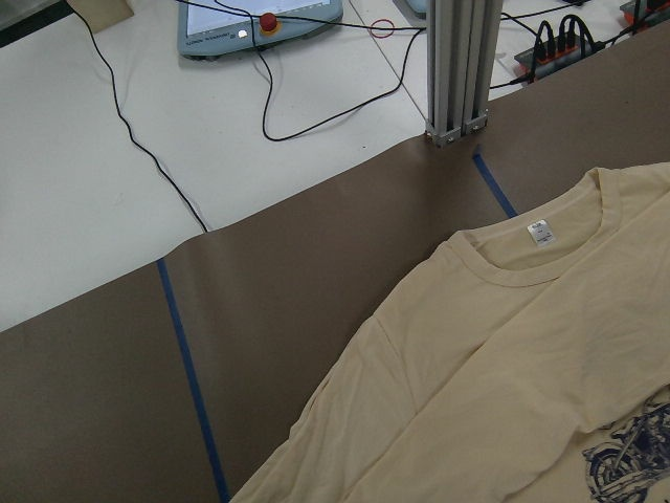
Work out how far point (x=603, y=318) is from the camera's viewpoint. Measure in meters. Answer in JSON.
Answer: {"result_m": 0.477}
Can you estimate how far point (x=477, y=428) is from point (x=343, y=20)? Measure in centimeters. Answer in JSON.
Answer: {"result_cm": 69.1}
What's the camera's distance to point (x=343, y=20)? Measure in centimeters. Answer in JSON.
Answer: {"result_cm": 83.7}
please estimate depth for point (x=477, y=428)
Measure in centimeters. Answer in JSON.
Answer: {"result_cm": 46.0}
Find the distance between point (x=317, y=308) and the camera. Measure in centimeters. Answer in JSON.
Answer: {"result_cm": 53.8}
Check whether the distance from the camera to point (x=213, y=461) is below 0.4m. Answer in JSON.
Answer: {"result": false}
